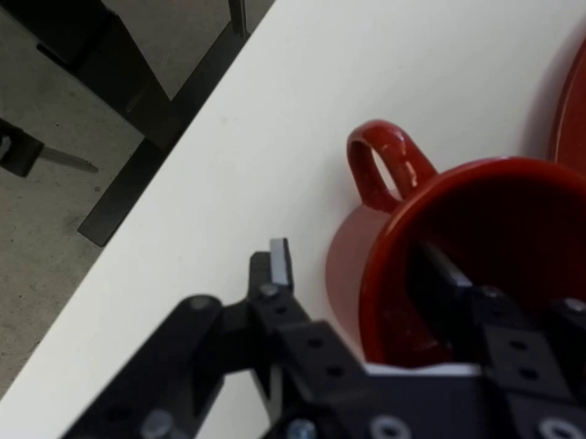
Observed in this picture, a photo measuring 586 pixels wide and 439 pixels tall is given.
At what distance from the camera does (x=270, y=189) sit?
8.23 inches

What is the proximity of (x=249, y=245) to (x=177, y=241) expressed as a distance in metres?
0.033

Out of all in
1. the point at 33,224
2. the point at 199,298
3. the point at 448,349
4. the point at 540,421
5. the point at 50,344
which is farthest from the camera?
the point at 33,224

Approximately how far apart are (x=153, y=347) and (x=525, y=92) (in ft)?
0.688

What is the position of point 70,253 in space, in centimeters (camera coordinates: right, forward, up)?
(-54.7, 107.0, -8.3)

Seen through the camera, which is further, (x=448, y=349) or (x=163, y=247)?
(x=163, y=247)

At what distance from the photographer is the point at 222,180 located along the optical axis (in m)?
0.207

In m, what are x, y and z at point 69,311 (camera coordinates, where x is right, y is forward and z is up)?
(-0.103, 0.200, -0.042)

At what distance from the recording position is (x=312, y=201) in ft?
0.693

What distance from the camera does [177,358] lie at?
0.095 meters

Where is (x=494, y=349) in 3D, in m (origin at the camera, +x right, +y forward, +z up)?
(0.043, 0.100, -0.028)

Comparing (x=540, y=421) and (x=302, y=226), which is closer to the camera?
(x=540, y=421)

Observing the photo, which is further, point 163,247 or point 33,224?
point 33,224

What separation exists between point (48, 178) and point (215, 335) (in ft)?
3.712

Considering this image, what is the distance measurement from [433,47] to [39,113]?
43.51 inches

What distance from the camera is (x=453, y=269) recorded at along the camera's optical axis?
0.147 m

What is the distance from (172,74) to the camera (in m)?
1.066

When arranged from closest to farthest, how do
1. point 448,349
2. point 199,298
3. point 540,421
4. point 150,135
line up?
point 540,421 → point 199,298 → point 448,349 → point 150,135

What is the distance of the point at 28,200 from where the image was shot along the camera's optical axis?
1.065m

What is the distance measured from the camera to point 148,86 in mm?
654

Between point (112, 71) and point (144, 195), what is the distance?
0.400 metres

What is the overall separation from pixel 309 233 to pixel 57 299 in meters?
1.052

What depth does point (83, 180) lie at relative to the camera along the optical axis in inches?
42.34
